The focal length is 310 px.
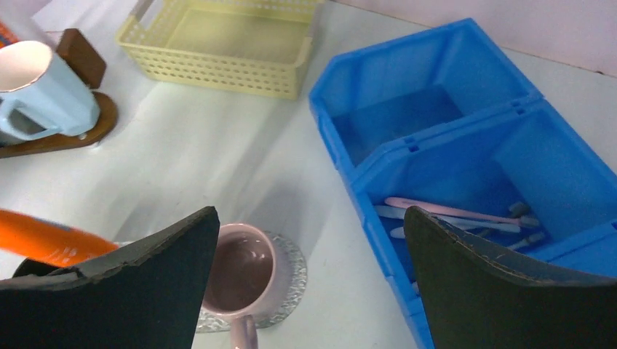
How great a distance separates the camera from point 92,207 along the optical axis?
0.43m

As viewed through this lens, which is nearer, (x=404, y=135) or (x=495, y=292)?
(x=495, y=292)

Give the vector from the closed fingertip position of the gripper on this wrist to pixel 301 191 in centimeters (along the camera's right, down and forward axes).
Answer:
(-1.2, 0.5, 28.2)

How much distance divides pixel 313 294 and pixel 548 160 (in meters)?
0.31

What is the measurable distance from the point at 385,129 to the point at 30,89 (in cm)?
45.2

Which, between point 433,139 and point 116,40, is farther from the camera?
point 116,40

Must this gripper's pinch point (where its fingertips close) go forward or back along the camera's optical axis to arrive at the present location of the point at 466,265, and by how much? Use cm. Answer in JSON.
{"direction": "back", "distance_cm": 6.0}

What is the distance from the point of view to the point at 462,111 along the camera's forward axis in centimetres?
47.5

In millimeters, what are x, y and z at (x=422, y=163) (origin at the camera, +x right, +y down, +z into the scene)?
(127, -14, 355)

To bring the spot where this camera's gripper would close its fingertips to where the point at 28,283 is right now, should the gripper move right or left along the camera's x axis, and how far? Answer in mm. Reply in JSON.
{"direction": "left", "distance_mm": 52}

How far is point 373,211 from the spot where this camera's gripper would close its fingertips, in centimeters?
21.9

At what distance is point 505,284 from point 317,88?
38.2 centimetres

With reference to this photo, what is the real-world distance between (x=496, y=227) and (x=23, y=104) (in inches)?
23.30

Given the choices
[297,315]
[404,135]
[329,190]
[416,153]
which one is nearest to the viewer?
[416,153]

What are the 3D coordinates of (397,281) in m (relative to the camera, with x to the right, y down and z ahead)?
(0.089, 0.108, 0.319)

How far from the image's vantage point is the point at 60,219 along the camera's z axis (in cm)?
42.7

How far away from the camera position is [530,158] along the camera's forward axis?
1.243 ft

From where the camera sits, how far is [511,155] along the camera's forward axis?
15.97 inches

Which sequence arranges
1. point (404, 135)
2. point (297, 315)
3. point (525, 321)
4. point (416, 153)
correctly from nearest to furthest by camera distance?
point (525, 321), point (416, 153), point (297, 315), point (404, 135)

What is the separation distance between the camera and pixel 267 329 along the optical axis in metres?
0.36

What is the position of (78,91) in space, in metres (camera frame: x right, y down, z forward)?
(-0.313, -0.113, 0.418)

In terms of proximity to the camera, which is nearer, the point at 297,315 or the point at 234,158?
the point at 297,315

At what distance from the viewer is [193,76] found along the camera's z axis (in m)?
0.50

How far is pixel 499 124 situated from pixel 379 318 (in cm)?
25.4

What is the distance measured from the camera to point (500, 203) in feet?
1.34

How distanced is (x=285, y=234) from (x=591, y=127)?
483 mm

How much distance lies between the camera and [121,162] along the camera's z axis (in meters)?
0.47
